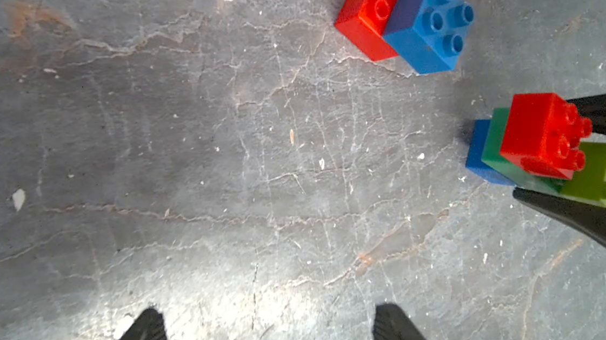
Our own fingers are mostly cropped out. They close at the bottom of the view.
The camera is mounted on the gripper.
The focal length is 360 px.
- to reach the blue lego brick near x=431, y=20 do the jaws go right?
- Yes.
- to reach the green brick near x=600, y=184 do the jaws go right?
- Yes.
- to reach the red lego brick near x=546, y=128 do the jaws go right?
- Yes.
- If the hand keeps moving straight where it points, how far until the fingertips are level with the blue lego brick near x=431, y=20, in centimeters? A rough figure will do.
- 10 cm.
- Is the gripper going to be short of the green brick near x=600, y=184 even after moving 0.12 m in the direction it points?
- No.
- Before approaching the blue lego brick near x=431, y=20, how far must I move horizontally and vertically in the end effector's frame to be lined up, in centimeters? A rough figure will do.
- Right by 7 cm, then up by 6 cm.
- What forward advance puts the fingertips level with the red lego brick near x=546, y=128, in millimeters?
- 90 mm.
